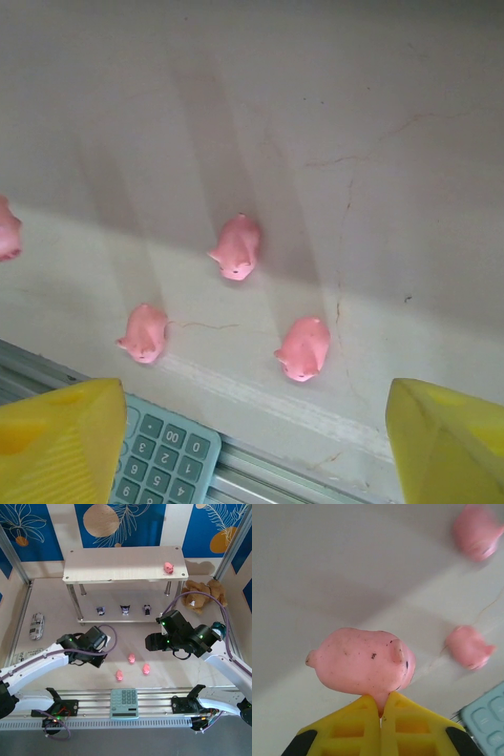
1. Verify: the spot at pixel 196,319 has smaller depth from the camera than the spot at pixel 57,21. Answer yes or no.
yes
2. Give an estimate of the distance between the spot at pixel 499,304 and the spot at pixel 57,21.
around 17.4 inches
3. i need the depth for the spot at pixel 211,196
around 13.0 inches
4. So how far away from us is the spot at pixel 499,304 in this picture?
around 10.4 inches
5. Q: distance between the spot at pixel 196,319 and the spot at pixel 142,261?
around 2.7 inches
6. Estimate how far the spot at pixel 285,373 lies from the spot at pixel 211,196 in the physical scene.
around 5.9 inches
7. Depth to the spot at pixel 443,130, please.
around 10.9 inches
8. Let me know the depth of the spot at pixel 285,373.
around 12.1 inches
